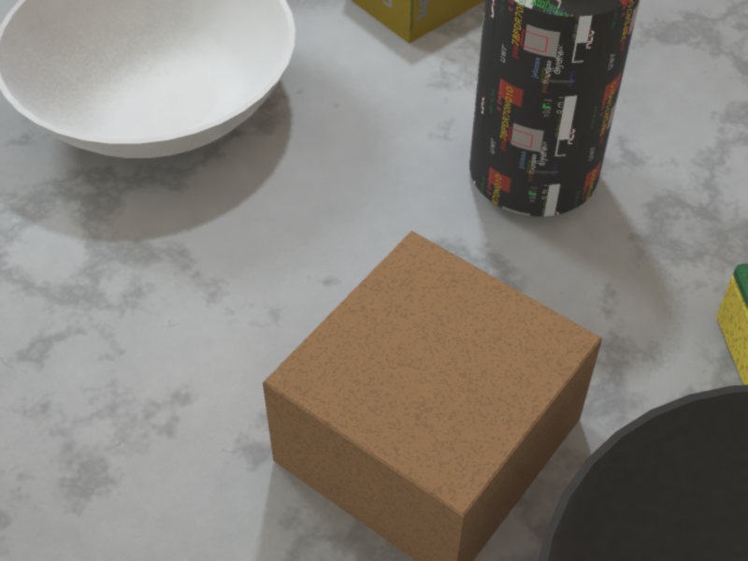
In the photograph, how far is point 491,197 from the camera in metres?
0.542

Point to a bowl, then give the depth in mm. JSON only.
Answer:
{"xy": [142, 69], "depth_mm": 607}

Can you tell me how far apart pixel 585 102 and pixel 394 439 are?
0.586 ft

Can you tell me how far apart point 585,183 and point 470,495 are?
0.200m

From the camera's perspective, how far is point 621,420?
1.558ft

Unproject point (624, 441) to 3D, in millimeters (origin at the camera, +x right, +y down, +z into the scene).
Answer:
(90, 58, 404)

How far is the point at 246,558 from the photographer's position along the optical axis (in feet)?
1.429

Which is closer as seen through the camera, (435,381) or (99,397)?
(435,381)

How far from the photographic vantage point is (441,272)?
0.447 meters

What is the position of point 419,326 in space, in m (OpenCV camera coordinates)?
(0.017, 0.018, 0.431)

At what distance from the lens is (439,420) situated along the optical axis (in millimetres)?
405

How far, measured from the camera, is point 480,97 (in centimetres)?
51.2

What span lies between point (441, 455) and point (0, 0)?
41.5 centimetres

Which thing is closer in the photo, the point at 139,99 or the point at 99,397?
the point at 99,397

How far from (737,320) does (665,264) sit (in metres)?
0.055

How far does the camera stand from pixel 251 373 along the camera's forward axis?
0.489 meters

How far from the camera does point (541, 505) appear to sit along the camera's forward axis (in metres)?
0.450

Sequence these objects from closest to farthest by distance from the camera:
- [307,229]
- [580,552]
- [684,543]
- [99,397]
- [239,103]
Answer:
1. [580,552]
2. [684,543]
3. [99,397]
4. [307,229]
5. [239,103]
